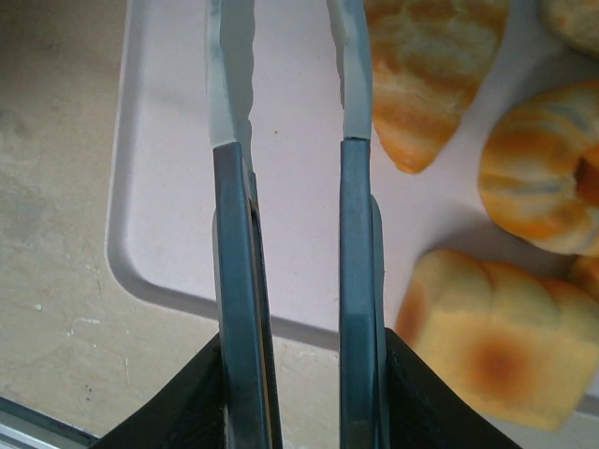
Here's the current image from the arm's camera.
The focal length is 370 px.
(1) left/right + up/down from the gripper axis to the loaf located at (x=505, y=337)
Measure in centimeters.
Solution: Aligning the claw with the loaf located at (x=505, y=337) in the end effector's frame takes 10.0cm to the right and 6.2cm down.
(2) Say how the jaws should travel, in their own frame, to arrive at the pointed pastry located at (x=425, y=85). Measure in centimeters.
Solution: The gripper should go 5.6cm to the right, 5.1cm up and 11.4cm forward.
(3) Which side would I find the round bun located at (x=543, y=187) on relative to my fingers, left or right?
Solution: Right.
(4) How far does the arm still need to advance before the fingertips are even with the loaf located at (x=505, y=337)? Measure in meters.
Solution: 0.066m.
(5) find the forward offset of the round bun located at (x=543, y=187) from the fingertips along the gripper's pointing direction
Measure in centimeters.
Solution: About 9.0cm along the axis.
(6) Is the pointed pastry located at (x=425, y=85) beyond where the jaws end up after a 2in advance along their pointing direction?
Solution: Yes
